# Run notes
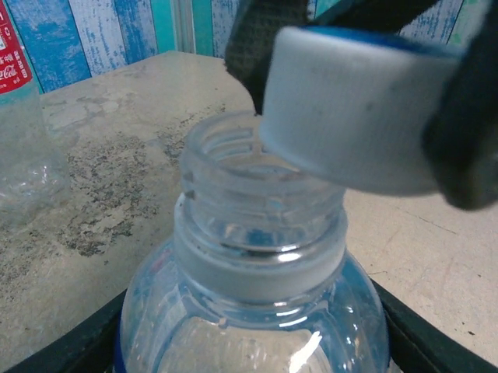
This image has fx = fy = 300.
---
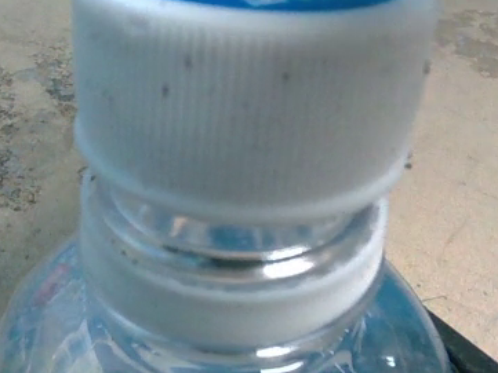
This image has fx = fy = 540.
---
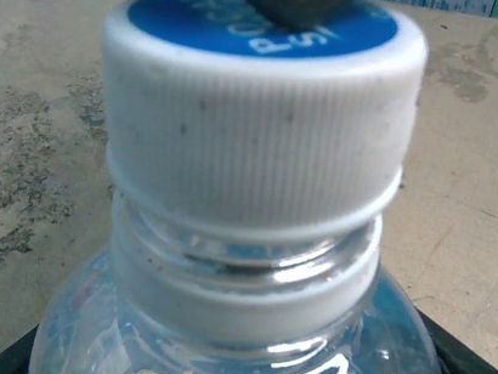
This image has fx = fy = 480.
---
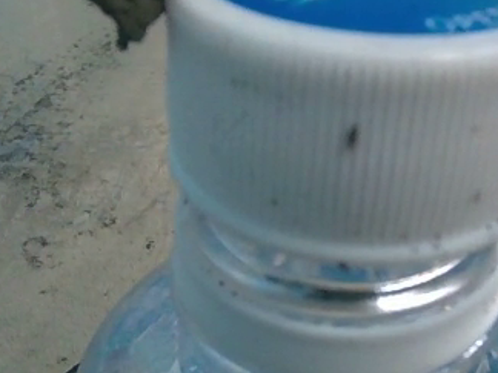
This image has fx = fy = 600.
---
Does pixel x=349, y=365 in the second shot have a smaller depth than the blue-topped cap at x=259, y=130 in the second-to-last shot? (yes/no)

no

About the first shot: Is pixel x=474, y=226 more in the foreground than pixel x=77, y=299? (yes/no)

no

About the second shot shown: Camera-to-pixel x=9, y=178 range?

26.7 cm

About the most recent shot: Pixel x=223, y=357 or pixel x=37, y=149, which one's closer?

pixel x=223, y=357

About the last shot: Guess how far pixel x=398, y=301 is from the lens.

7.0 cm

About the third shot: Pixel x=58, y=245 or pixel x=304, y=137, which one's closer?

pixel x=304, y=137

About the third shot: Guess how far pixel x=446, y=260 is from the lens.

24.6 cm

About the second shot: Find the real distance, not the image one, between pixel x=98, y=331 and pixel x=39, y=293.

1.2 cm

